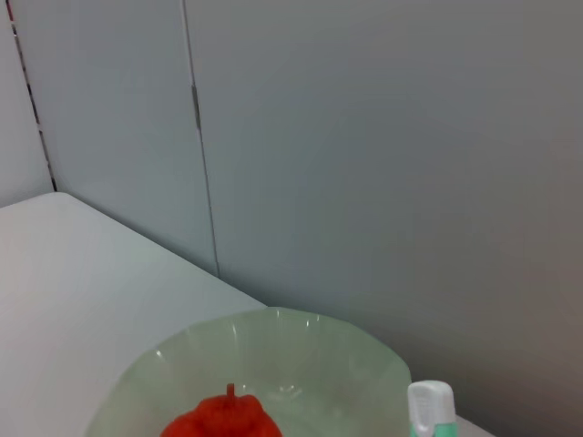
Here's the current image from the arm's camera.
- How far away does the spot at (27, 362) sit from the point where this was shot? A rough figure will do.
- 50 centimetres
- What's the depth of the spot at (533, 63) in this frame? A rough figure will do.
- 32 centimetres
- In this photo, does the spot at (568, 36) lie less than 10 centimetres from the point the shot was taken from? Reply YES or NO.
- NO
